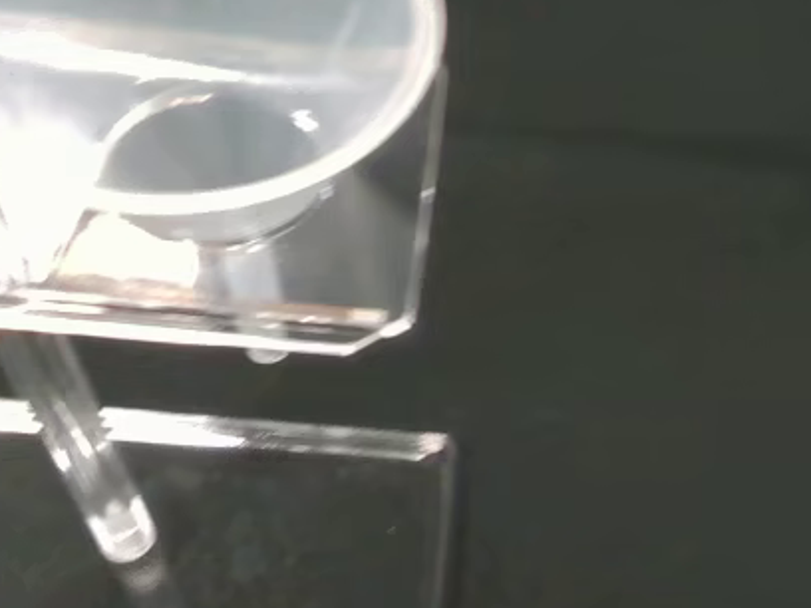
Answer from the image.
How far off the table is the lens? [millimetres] 373
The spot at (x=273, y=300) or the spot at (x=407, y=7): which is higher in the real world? spot at (x=407, y=7)
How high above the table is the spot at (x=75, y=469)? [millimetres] 63
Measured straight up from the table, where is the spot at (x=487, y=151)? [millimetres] 0
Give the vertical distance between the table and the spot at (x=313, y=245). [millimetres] 187
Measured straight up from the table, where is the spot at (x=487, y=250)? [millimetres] 0
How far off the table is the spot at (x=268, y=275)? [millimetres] 185
